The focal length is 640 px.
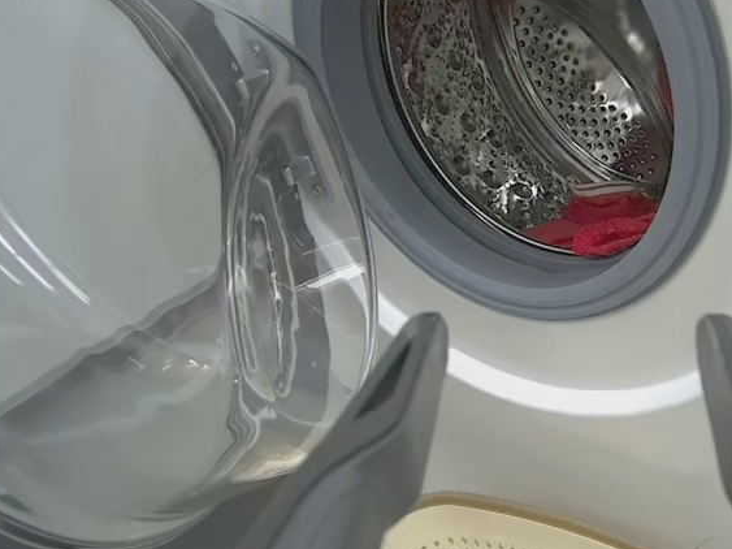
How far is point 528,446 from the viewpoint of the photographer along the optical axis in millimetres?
523

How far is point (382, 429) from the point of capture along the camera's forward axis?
85 millimetres

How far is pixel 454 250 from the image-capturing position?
528 millimetres

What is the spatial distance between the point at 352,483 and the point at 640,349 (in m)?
0.38

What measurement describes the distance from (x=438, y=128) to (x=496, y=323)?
0.31 metres

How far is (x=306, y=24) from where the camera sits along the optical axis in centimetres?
48.3

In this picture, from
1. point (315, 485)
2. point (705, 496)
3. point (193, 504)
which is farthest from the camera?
point (705, 496)

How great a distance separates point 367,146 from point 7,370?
339 millimetres

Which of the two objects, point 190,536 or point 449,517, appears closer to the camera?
point 190,536

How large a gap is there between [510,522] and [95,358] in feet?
1.20

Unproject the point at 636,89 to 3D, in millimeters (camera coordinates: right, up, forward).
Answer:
(298, 213, 681)

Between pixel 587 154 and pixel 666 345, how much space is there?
447 mm

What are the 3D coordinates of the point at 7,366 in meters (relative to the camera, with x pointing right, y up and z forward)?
(-0.120, -0.032, 0.256)

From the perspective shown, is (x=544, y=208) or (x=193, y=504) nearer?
(x=193, y=504)

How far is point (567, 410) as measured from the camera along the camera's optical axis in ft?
1.53

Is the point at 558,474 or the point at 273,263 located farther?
the point at 558,474

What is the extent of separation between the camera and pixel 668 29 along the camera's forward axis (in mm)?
298

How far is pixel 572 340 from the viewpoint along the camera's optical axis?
452 millimetres

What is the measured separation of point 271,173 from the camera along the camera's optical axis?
356 mm

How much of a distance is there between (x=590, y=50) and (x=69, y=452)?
679 millimetres

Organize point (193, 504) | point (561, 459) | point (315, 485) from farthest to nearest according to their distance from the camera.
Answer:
point (561, 459) → point (193, 504) → point (315, 485)

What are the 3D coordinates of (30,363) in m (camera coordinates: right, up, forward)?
(-0.114, -0.032, 0.260)

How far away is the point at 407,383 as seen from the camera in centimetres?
9.3
